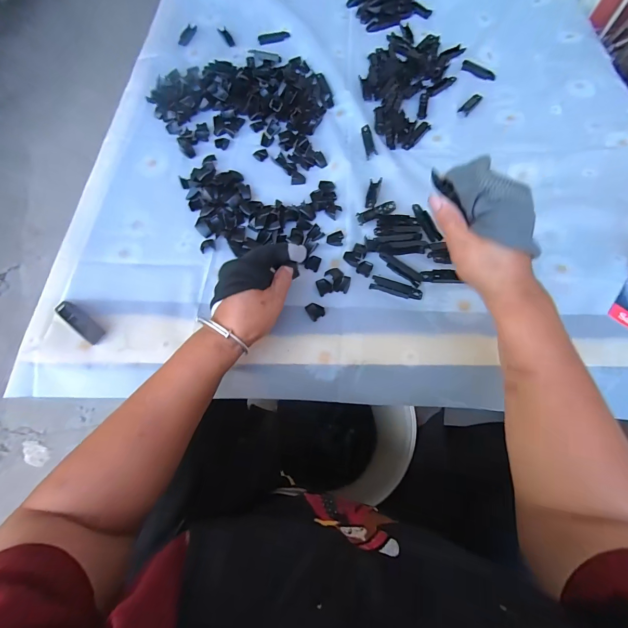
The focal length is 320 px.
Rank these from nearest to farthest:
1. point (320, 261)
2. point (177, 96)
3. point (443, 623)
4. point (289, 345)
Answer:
point (443, 623), point (289, 345), point (320, 261), point (177, 96)

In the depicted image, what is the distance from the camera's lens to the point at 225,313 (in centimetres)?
32.6

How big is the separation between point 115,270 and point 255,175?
24.1cm

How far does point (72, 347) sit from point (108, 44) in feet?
5.063

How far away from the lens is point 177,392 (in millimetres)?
293

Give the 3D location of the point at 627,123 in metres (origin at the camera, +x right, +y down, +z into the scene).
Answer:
(0.503, -0.304, 0.518)

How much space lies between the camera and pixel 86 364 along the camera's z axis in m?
0.385

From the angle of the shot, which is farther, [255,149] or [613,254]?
[255,149]

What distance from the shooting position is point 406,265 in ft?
1.394

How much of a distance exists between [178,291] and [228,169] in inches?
8.46

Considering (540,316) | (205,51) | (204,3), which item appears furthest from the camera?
(204,3)

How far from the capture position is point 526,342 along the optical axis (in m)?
0.272

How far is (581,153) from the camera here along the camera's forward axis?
501 mm

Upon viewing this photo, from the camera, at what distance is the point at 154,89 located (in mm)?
579

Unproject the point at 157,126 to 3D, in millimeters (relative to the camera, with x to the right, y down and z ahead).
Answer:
(-265, -318, 547)

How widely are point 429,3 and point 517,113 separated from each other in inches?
13.69

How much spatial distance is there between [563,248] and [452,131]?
25.2 cm

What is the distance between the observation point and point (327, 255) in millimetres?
434

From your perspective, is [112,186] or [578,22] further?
[578,22]

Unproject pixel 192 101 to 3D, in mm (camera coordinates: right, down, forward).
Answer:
(-207, -361, 551)

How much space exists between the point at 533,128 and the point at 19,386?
0.816m

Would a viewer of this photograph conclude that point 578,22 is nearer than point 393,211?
No

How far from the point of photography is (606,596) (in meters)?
0.183
